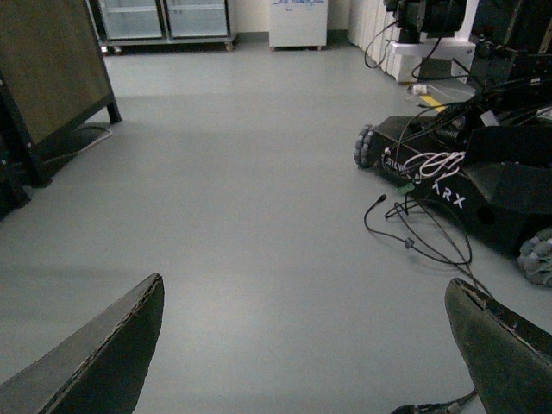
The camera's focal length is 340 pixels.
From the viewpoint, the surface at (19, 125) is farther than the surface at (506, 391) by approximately 102.0 cm.
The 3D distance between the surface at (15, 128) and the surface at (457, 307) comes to 135.8 cm.
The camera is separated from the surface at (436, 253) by 83.5 cm.
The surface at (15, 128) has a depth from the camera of 108.4 cm.
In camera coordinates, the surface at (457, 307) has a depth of 9.5 cm.
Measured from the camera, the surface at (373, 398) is 55.8 cm away.
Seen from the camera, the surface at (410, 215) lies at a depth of 98.8 cm.
